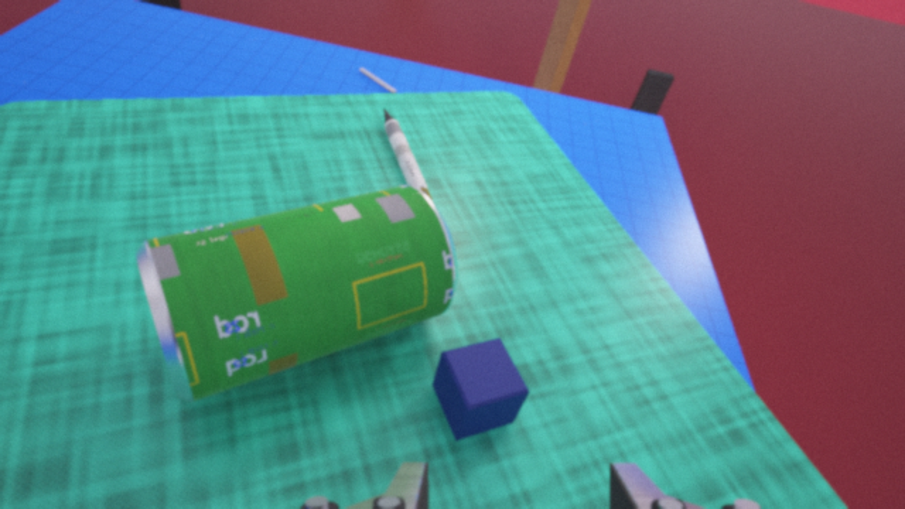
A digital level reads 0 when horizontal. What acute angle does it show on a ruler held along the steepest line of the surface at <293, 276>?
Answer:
33 deg
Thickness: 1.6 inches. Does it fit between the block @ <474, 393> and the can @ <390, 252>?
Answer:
No
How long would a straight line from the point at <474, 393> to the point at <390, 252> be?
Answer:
2.7 inches
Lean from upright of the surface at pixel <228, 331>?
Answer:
33 deg
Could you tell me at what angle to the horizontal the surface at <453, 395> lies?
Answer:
89 deg
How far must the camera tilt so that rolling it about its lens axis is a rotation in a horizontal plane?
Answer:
46 deg
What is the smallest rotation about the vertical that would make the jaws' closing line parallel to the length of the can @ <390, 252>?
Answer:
32 deg
